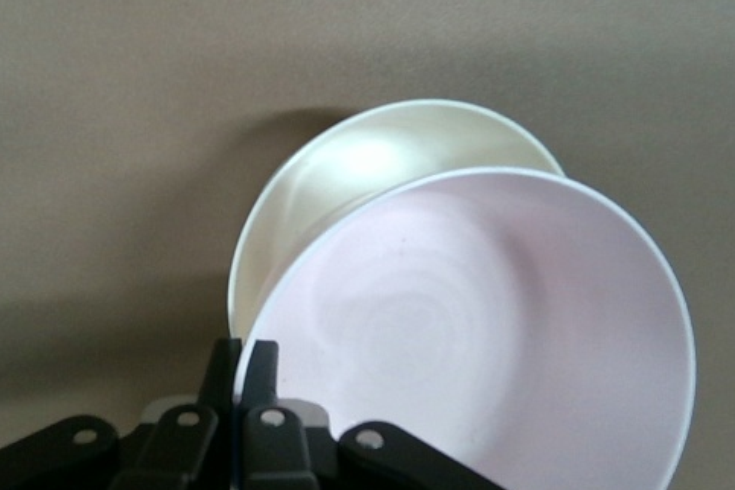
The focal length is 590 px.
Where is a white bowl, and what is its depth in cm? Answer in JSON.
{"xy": [315, 200], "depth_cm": 20.0}
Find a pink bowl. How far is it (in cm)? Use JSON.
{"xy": [475, 337], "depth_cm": 20.6}
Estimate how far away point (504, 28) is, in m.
0.217
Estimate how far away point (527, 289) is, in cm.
19.9
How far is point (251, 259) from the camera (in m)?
0.195
